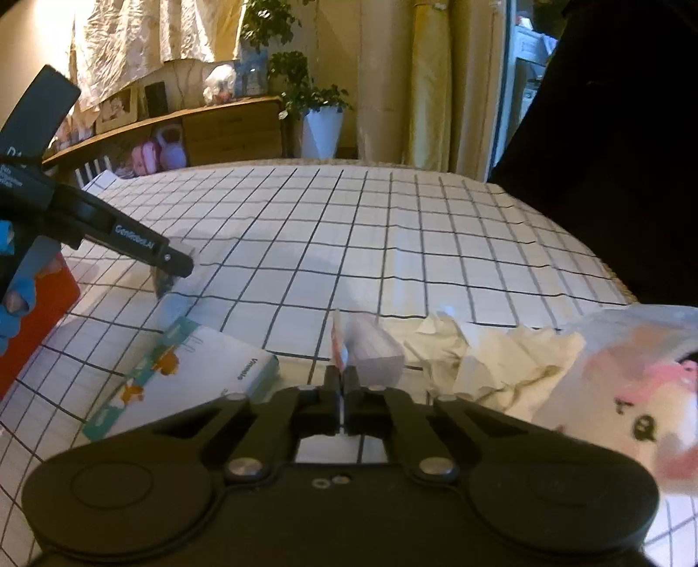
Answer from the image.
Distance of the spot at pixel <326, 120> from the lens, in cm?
I'd estimate 147.3 cm.
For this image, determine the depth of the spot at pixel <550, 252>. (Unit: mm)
Depth: 318 mm.
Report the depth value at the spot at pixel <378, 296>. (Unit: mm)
Looks like 263 mm.
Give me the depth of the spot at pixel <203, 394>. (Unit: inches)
Estimated at 6.6 in.
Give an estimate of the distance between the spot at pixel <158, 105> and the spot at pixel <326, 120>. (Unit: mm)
Somewhere around 1013 mm.
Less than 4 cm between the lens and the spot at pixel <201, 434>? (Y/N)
N
